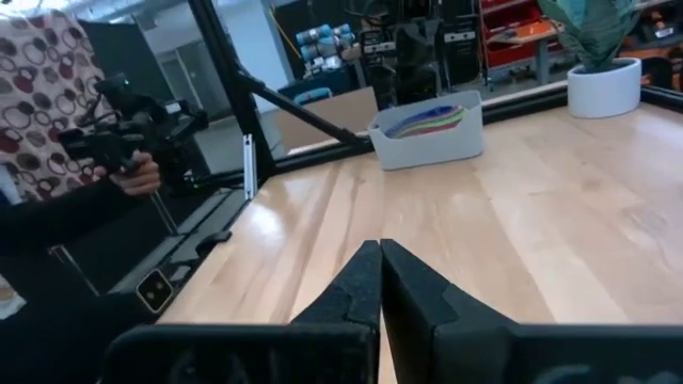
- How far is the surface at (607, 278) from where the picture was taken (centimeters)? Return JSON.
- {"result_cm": 24.6}
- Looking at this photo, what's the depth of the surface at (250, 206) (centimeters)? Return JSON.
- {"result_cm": 51.8}
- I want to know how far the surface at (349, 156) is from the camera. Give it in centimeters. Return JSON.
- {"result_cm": 57.9}
